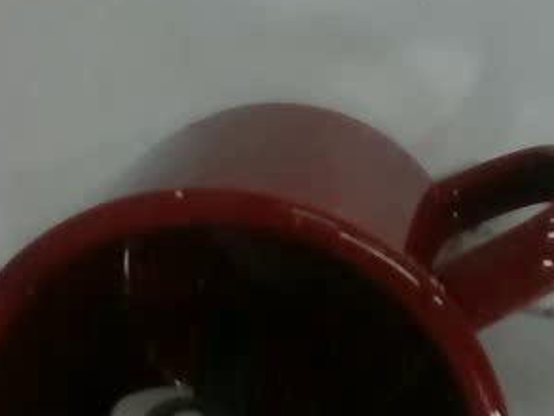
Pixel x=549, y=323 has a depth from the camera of 280 millimeters.
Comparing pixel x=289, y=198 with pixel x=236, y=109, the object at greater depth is pixel x=236, y=109.
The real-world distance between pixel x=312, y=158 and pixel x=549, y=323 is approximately 90 millimeters.
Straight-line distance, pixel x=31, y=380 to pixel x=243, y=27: 93 millimeters.
